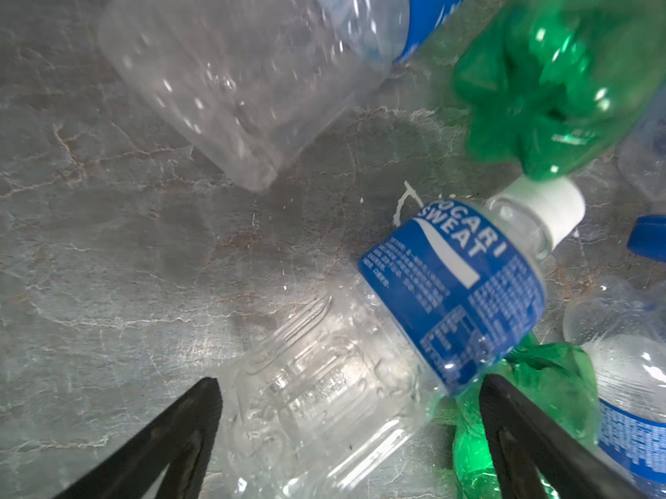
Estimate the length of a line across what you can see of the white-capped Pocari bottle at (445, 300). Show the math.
Physical size ≈ 20.9 cm
Edges: (225, 476), (580, 194)
Size in pixels = √((580 - 225)² + (476 - 194)²) = 453 px
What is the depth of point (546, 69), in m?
0.089
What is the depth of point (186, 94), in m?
0.119
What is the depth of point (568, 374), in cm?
12.0
